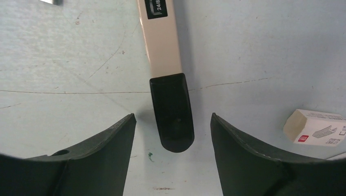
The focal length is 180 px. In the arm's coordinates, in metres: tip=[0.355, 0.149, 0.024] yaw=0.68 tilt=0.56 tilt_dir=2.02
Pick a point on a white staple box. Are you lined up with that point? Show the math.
White staple box: pixel (317, 127)
Spot straight below the gripper: (172, 117)
Gap right in the image ≈ 0.136 m
Gap up in the image ≈ -0.015 m
Image right, in the arm's axes = (cos(yaw), sin(yaw)) = (cos(0.68), sin(0.68)) = (0.778, 0.629)
Image up, in the arm's axes = (-sin(yaw), cos(yaw)) = (-0.629, 0.778)
Move = gap right × image right + gap up × image up = 0.136 × (0.778, 0.629) + (-0.015) × (-0.629, 0.778) = (0.115, 0.074) m
Target = tip + move = (0.355, 0.149) + (0.115, 0.074) = (0.470, 0.223) m
Length of the move = √(0.115² + 0.074²) = 0.137 m
Lined up (within 0.02 m)? 0.137 ≥ 0.02, so no
